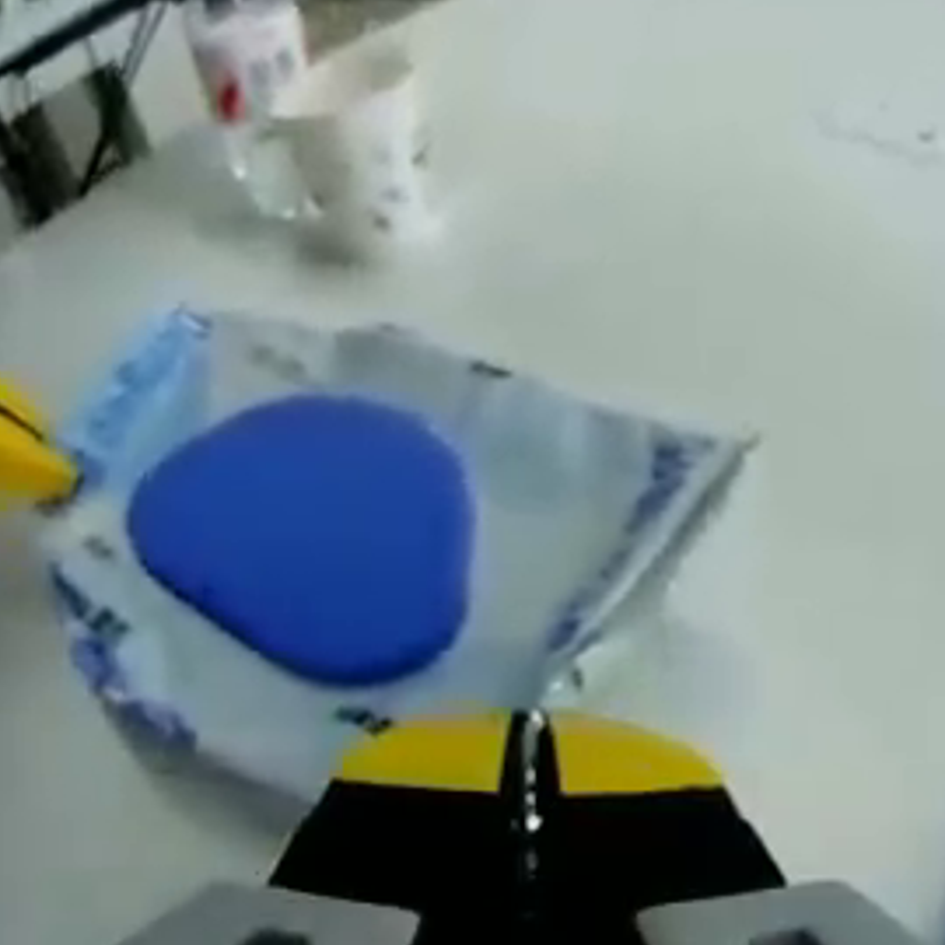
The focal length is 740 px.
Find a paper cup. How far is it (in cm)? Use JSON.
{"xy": [355, 134], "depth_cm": 29.0}
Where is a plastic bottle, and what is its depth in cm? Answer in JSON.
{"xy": [246, 22], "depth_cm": 31.6}
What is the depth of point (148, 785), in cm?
17.3
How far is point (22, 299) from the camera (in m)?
0.398
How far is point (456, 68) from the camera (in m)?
0.521
